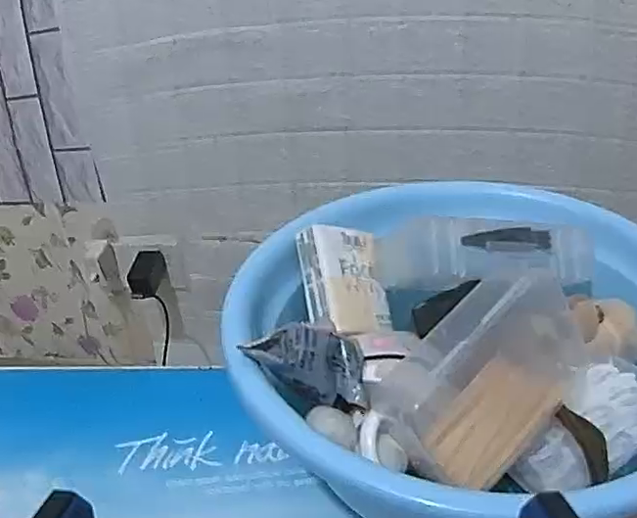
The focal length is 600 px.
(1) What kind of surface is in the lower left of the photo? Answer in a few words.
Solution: A blue printed surface with white lettering
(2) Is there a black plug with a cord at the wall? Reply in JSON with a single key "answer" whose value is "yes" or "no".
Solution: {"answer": "yes"}
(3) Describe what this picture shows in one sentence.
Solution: A light blue plastic basin filled with assorted items, including clear plastic containers and a crumpled packet, sits in front of a pale wall with a black plug in a socket.
(4) How far away from the viewer does the carton located at [347, 278] sit?
Solution: 12.8 inches
